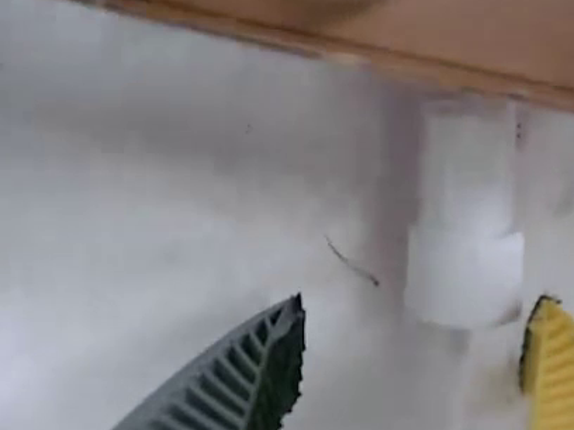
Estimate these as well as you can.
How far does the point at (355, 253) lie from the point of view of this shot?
Approximately 153 millimetres
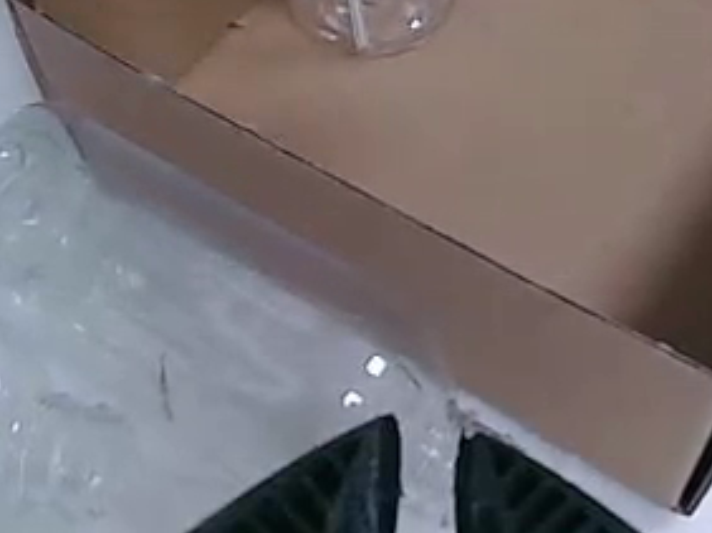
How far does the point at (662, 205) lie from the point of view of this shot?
Approximately 250 millimetres
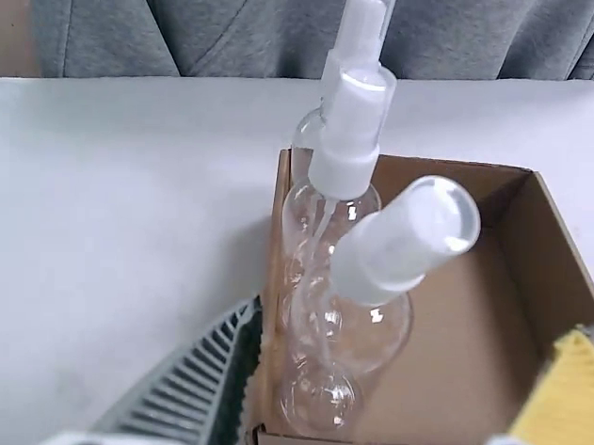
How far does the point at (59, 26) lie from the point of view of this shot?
Approximately 385 millimetres
